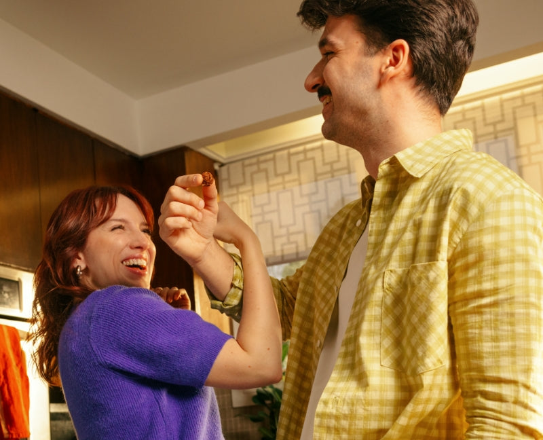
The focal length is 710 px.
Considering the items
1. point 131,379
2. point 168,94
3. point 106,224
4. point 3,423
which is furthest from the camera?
point 168,94

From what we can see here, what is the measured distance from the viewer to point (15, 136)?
3.55m

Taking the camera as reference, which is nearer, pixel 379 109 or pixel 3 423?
pixel 379 109

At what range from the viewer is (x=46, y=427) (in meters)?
3.36

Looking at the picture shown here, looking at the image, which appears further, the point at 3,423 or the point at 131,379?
the point at 3,423

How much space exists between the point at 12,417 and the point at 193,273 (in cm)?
151

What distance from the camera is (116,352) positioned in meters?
1.38

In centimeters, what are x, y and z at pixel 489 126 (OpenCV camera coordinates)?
(127, -54, 413)

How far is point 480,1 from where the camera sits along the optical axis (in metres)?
3.66

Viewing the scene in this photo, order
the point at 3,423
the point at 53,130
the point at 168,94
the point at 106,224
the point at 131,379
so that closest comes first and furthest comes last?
the point at 131,379
the point at 106,224
the point at 3,423
the point at 53,130
the point at 168,94

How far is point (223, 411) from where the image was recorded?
458cm

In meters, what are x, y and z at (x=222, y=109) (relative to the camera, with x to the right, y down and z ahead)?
(-0.30, -0.67, 4.32)

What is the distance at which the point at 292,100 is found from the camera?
13.4 feet

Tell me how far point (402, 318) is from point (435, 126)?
47 centimetres

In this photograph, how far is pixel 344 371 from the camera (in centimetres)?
113

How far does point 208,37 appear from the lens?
12.9 ft

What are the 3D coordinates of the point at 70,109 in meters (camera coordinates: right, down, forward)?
(-1.12, -0.62, 3.96)

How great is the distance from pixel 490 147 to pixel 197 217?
305 centimetres

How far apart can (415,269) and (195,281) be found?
10.5ft

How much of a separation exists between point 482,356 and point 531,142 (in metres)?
3.25

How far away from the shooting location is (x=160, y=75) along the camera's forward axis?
14.1 feet

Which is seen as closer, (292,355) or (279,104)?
(292,355)

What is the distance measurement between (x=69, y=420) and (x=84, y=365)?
7.65ft
